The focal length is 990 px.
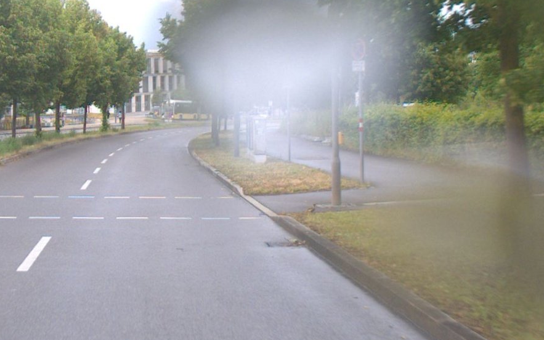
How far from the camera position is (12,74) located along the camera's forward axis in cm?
3690

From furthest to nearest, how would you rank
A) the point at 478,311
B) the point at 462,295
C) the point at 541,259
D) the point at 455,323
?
the point at 541,259
the point at 462,295
the point at 478,311
the point at 455,323

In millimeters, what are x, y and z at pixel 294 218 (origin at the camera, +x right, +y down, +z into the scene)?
(321, 680, 14680)

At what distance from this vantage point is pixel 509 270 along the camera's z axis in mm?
9375

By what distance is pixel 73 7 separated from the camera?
53592mm

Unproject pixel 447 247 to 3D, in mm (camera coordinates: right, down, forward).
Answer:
(1913, 810, 11256)

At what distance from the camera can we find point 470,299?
27.0 feet

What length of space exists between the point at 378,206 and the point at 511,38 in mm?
7417

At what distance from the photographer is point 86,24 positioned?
54237mm

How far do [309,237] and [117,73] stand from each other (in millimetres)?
59385

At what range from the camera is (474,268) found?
971 centimetres

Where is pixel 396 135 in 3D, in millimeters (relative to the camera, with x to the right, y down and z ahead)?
(4042, -1106, 33292)

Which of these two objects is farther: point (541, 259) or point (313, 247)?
point (313, 247)

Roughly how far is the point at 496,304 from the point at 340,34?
13.5 ft

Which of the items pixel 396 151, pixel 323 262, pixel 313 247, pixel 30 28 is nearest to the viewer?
pixel 323 262

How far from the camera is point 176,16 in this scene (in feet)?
152

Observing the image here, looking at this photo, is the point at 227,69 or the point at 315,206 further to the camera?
the point at 227,69

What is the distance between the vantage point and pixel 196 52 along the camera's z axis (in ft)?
143

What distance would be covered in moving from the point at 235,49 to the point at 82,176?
18200 mm

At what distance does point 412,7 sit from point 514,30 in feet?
6.98

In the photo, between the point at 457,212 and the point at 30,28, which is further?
the point at 30,28

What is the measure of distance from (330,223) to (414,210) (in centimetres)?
212

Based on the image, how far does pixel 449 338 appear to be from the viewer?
23.7 feet
